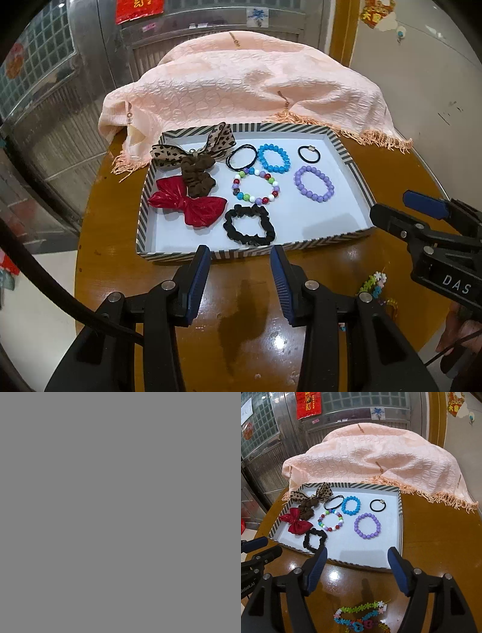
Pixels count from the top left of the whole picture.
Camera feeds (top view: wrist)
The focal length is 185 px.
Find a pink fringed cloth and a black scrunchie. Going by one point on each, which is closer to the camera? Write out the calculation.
Pink fringed cloth: pixel (241, 90), depth: about 33.1 cm
Black scrunchie: pixel (250, 240), depth: about 21.0 cm
Depths: 21.0 < 33.1
Closer: black scrunchie
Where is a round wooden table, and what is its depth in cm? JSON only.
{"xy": [247, 320], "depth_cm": 17.9}
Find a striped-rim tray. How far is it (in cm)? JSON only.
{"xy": [349, 161], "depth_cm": 27.9}
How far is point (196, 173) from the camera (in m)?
0.268
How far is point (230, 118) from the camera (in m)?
0.384
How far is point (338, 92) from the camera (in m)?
0.319
